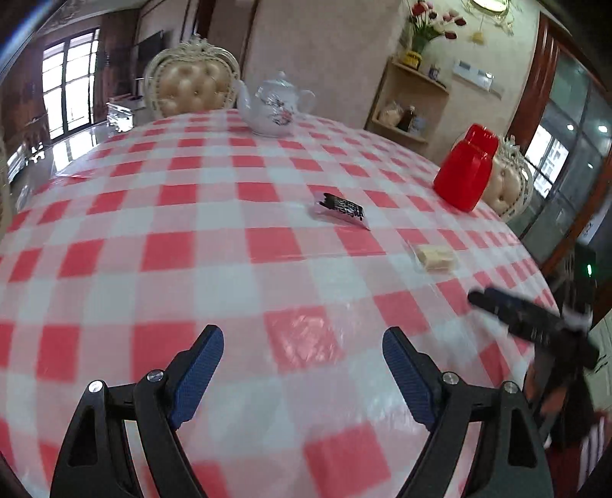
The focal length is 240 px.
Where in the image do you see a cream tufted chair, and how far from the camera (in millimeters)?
[191, 86], 777 millimeters

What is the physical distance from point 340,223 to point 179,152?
1.074 ft

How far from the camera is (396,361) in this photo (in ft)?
0.318

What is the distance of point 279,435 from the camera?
0.417ft

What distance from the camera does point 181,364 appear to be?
0.261 feet

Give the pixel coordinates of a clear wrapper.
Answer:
(342, 208)

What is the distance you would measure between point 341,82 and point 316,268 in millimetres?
1197

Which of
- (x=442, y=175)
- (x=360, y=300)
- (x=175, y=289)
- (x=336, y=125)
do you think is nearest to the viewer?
(x=175, y=289)

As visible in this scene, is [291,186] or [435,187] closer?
[291,186]

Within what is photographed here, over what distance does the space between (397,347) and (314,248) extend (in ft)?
0.577

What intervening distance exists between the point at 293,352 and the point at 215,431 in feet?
0.278

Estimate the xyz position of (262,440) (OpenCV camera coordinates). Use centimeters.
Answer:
(-2.6, 11.5, 12.2)

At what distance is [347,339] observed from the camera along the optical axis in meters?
0.191

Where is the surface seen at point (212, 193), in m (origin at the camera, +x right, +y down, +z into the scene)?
(-0.120, -0.095, 0.291)

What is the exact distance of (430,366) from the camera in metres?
0.079

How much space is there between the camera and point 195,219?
249mm

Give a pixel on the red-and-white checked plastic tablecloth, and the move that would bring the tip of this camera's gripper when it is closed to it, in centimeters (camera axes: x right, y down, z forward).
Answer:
(191, 214), offset (-13.2, -9.5, 12.4)

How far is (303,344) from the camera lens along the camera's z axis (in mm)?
181

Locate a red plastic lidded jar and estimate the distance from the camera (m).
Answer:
(466, 168), 0.420 m

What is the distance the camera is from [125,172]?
289 mm

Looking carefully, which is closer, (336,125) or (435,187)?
(435,187)
